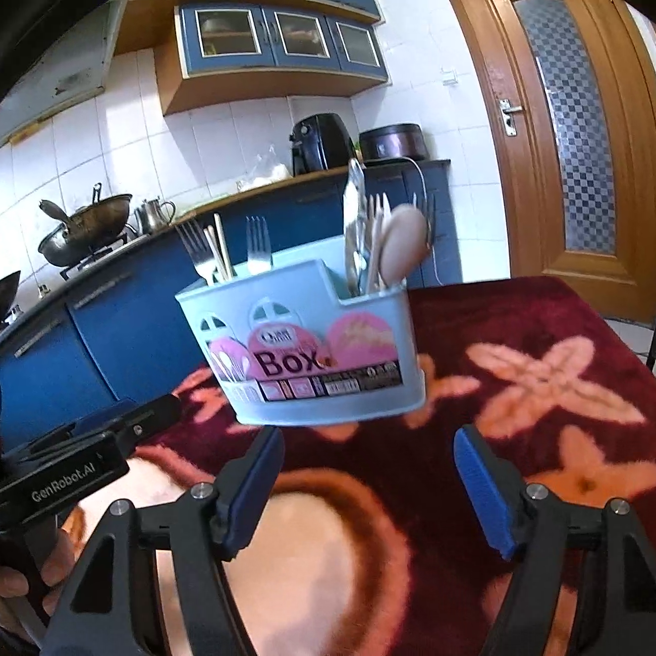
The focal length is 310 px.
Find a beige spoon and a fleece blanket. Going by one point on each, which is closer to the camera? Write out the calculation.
Beige spoon: at (404, 249), depth ≈ 17.6 cm
Fleece blanket: at (368, 556), depth ≈ 14.5 cm
Compare the depths: 14.5 < 17.6
Answer: fleece blanket
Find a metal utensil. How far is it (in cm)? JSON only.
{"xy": [259, 247], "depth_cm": 25.6}
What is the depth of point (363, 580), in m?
0.132
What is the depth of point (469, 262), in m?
1.591
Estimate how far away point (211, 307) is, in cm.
22.4
